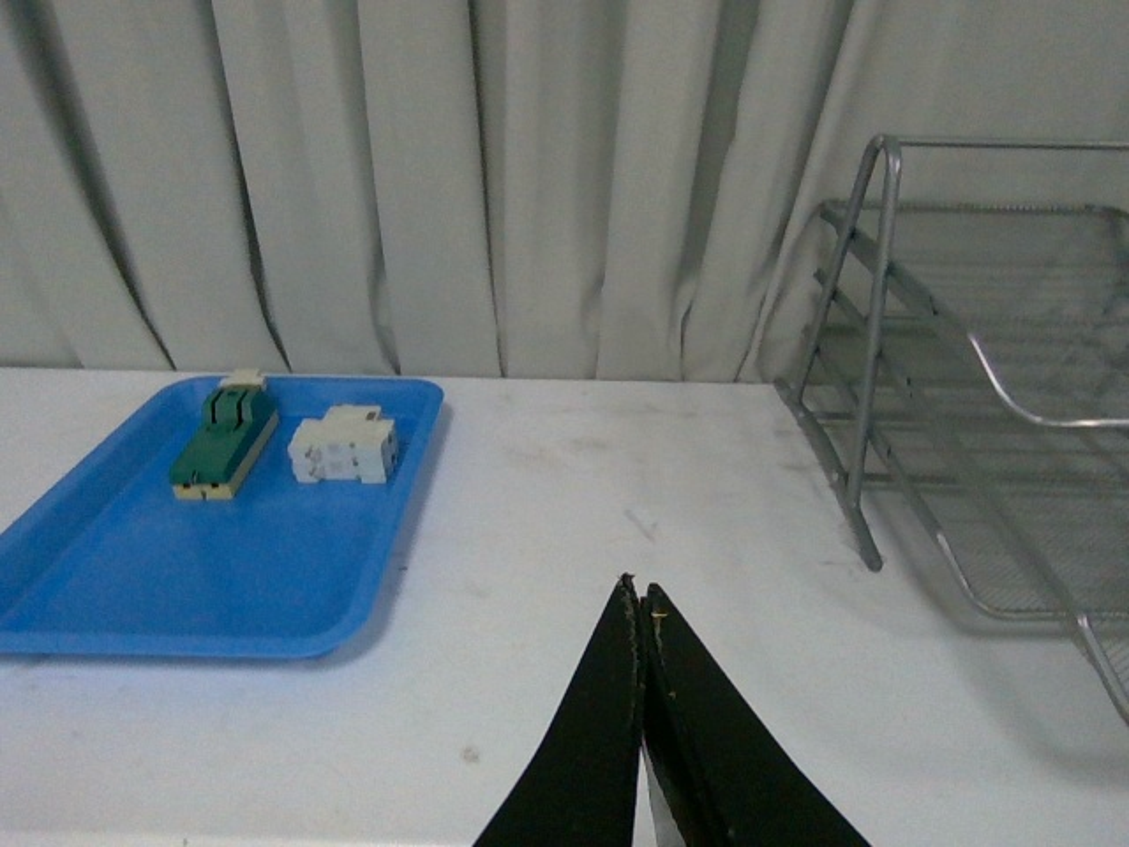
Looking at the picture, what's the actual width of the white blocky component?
8.1 cm
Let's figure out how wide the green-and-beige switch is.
5.4 cm
